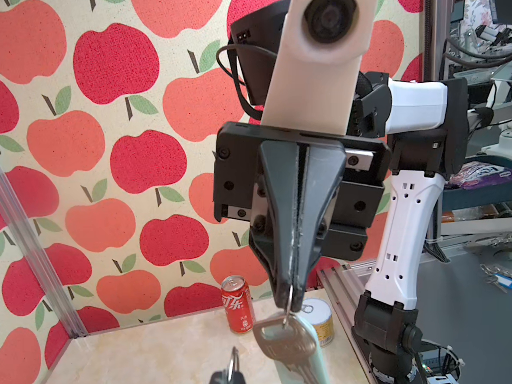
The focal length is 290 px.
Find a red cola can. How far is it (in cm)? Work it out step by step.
Location: (234, 286)
Opposite edges: (232, 275), (243, 333)
Size in pixels = √((243 − 232)² + (333 − 275)²) = 59 px
Real size ≈ 12.9 cm
Distance = focal length × real size ÷ size in pixels = 290 × 12.9 ÷ 59 = 63.4 cm
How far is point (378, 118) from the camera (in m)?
0.24
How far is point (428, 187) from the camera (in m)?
0.41
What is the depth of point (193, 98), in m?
0.65
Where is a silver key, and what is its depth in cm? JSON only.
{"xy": [286, 342], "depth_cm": 11.3}
